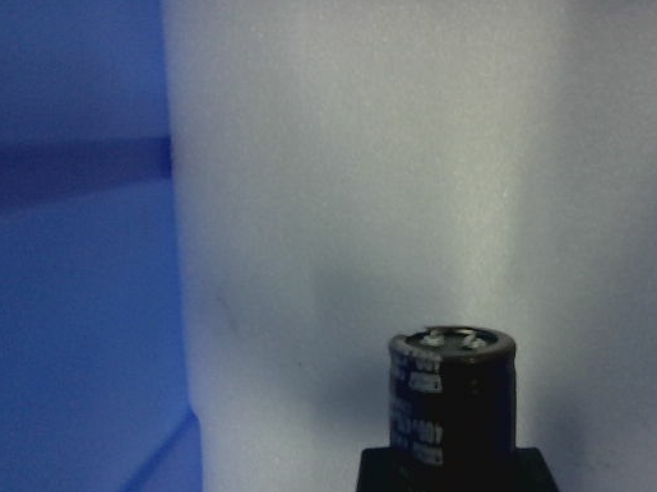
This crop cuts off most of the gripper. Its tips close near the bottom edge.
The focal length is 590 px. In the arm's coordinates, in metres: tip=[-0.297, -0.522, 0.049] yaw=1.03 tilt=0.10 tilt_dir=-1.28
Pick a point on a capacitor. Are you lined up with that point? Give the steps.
Capacitor: pixel (452, 380)
Spot straight below the gripper: (450, 483)
Offset right in the picture ≈ 0.000 m
Offset up in the picture ≈ 0.040 m
Picture right, in the arm's axes = (cos(yaw), sin(yaw)) = (cos(1.03), sin(1.03)) = (0.515, 0.857)
Picture up, in the arm's axes = (-sin(yaw), cos(yaw)) = (-0.857, 0.515)
Move = offset right × picture right + offset up × picture up = 0.000 × (0.515, 0.857) + 0.040 × (-0.857, 0.515) = (-0.034, 0.021) m
Goal = tip + move = (-0.297, -0.522) + (-0.034, 0.021) = (-0.331, -0.501) m
Length of the move = √((-0.034)² + 0.021²) = 0.040 m
Lined up (within 0.02 m)? 0.040 ≥ 0.02, so no
